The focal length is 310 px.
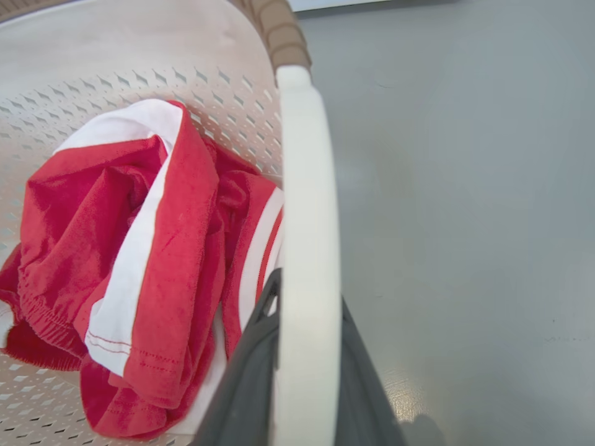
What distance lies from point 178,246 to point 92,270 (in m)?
0.06

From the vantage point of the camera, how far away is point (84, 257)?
0.547 feet

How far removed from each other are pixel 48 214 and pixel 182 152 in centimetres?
9.1

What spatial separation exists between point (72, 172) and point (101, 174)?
15 mm

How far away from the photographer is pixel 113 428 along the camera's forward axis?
0.17m

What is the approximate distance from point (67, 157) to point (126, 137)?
0.04 metres

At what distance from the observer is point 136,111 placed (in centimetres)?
16.4

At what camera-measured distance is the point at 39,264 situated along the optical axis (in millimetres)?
162

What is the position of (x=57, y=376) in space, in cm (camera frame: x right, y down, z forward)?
(-16.7, 10.8, 20.3)

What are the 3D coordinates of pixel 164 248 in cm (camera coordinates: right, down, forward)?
(-6.3, 1.2, 14.4)

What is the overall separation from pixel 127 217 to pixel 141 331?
76 mm

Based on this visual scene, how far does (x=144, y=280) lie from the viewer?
13.9 centimetres

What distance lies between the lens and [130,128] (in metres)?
0.17

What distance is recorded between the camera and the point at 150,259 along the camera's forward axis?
0.460 feet

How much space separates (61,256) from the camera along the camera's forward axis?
161mm

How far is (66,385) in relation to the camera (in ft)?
0.67

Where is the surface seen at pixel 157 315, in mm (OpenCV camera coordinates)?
(-65, 44, 141)
